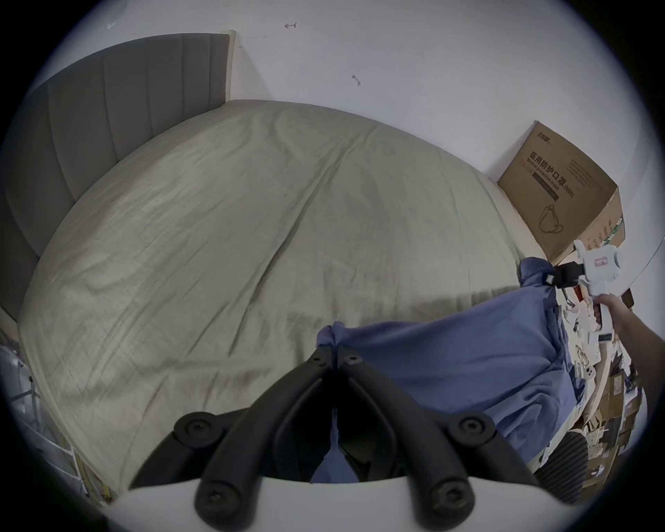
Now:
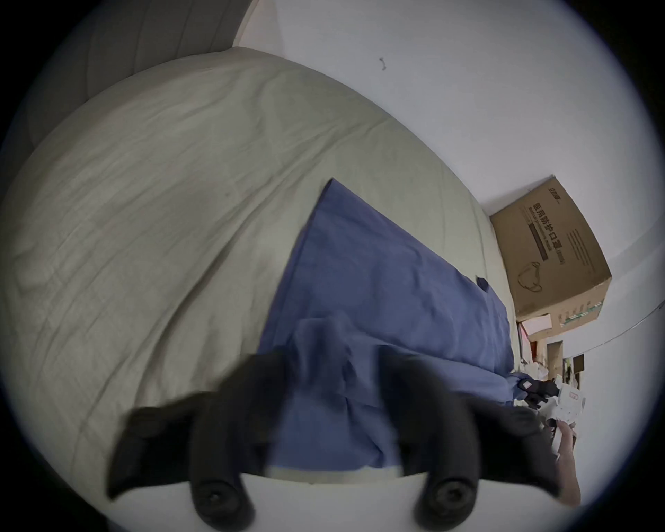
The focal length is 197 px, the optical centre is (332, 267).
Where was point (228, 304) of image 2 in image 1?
[308, 254]
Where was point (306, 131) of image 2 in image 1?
[321, 149]
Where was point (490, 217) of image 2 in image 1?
[498, 182]
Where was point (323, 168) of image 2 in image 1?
[343, 169]
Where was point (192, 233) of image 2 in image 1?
[269, 219]
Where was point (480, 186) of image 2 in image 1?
[478, 157]
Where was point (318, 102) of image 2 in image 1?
[319, 127]
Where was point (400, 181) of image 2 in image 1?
[403, 168]
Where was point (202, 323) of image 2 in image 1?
[291, 268]
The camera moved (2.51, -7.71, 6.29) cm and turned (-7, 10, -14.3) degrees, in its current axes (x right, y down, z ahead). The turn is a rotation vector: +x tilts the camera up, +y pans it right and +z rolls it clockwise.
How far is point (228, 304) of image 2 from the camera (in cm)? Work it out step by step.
Same point in image 1: (308, 254)
Lens distortion: too large to triangulate
Depth by eye ≈ 13.4 cm
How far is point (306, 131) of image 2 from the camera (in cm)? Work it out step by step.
Same point in image 1: (321, 149)
Lens distortion: too large to triangulate
Depth by eye ≈ 27.0 cm
